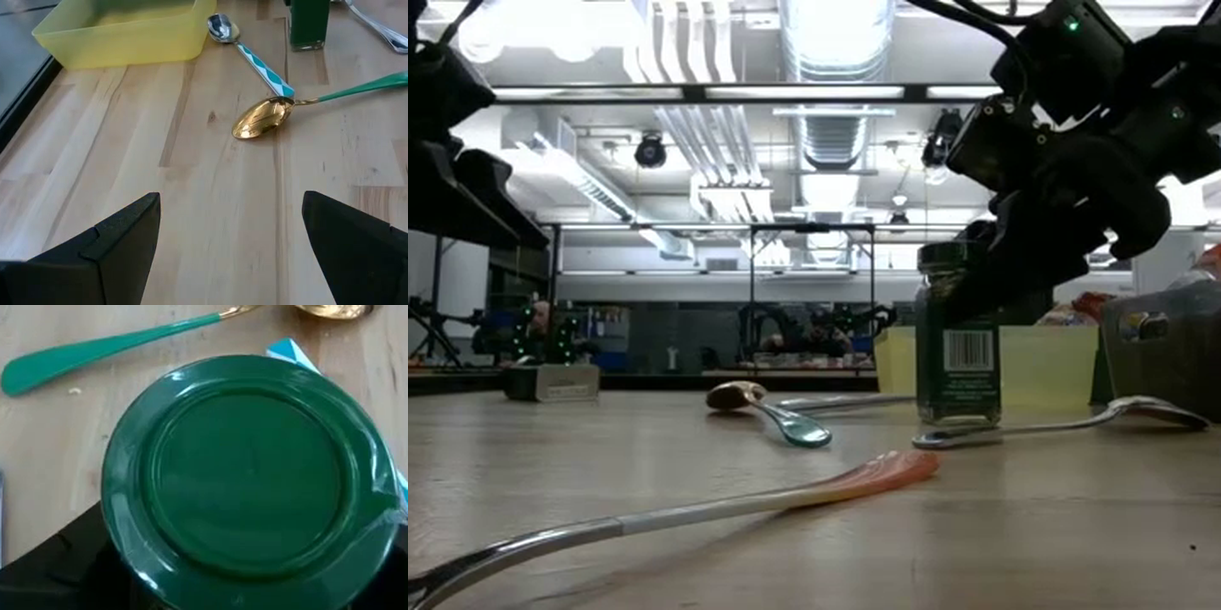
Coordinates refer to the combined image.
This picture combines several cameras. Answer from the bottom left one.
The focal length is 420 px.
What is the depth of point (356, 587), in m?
0.060
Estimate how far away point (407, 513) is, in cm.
15.4
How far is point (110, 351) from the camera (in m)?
0.198
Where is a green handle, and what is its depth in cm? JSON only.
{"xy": [175, 324], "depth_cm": 20.5}
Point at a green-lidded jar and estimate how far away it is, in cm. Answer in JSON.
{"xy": [249, 485], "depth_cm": 6.2}
